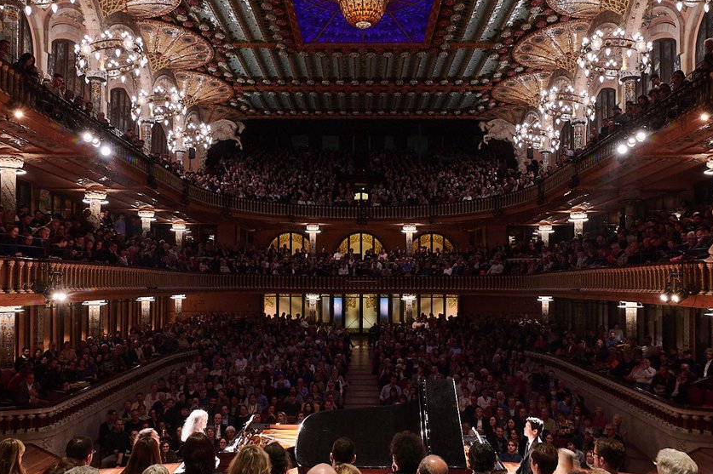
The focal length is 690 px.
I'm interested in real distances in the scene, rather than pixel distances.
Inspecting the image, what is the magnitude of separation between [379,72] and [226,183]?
9451mm

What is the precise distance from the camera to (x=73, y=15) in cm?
1773

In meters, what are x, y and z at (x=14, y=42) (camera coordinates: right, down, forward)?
(-7.83, -4.46, 15.76)

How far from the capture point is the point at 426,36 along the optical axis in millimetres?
21062

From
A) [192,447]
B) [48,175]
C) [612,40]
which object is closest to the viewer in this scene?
[192,447]

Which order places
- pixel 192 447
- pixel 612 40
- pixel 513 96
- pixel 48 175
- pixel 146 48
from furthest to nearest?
pixel 513 96, pixel 146 48, pixel 48 175, pixel 612 40, pixel 192 447

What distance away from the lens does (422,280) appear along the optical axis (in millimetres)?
28766

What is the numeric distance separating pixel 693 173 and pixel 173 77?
1730 centimetres

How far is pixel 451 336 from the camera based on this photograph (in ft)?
73.4

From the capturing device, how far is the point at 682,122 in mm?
12291

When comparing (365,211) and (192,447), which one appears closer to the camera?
(192,447)

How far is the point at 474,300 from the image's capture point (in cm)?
3471

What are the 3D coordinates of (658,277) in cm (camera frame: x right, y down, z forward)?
(594, 80, 1359)

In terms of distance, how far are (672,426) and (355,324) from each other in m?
24.0

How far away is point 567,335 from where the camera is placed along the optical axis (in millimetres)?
20744

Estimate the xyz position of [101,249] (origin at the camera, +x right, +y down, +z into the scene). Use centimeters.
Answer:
(-627, 31, 1714)

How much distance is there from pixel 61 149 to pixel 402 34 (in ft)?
37.2

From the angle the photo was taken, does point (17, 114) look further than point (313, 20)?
No

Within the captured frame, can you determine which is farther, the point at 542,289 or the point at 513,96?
the point at 513,96

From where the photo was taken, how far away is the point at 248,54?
946 inches

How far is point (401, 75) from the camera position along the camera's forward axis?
2573cm

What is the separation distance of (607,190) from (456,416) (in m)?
14.6

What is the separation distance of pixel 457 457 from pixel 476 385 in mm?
10530
